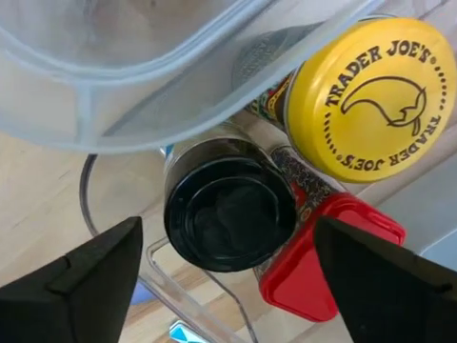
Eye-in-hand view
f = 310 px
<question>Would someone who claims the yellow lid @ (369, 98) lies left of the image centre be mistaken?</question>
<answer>Yes.</answer>
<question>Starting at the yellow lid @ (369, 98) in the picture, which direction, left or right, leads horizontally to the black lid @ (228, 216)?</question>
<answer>Left.</answer>
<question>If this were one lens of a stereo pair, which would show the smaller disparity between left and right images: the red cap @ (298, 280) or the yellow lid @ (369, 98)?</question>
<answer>The red cap.</answer>
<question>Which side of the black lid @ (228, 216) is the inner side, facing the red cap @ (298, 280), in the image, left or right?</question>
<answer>Right.</answer>
